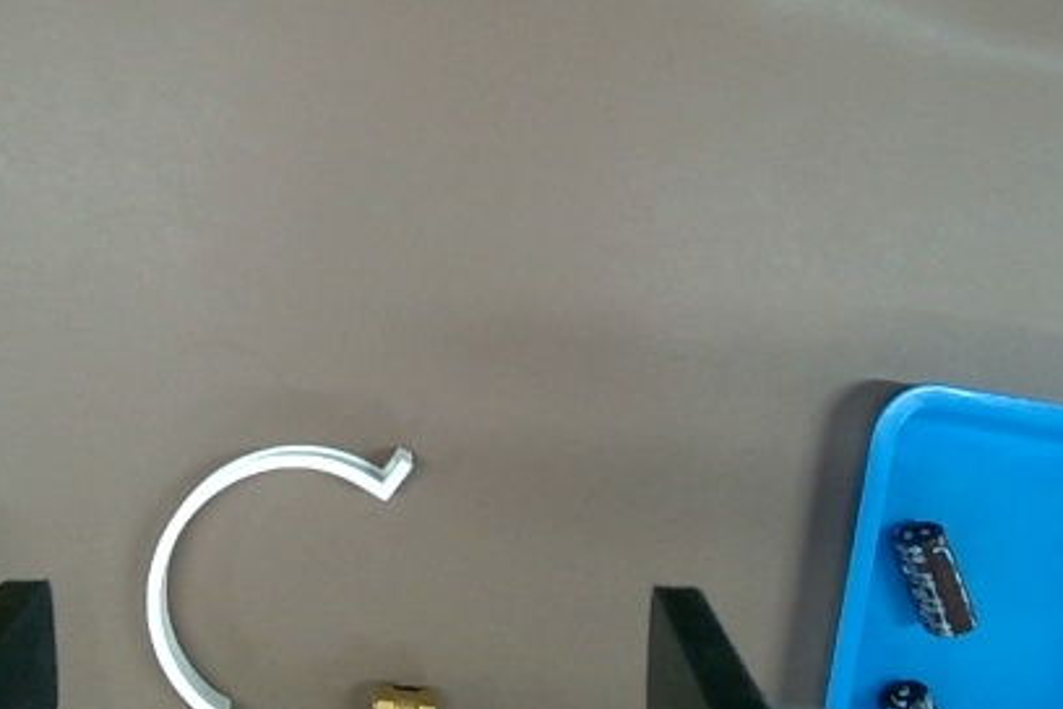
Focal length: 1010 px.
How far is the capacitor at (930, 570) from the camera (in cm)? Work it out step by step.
Physical span ~ 6.6 cm
Edge pixels: (912, 521), (954, 634)
Span in pixels = sqrt((954 - 912)**2 + (634 - 521)**2) = 121 px
Distance = focal length * physical span / span in pixels = 1010 * 6.6 / 121 = 55.1 cm
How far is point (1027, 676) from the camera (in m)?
0.620
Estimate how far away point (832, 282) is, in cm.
61.0
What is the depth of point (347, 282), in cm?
58.2
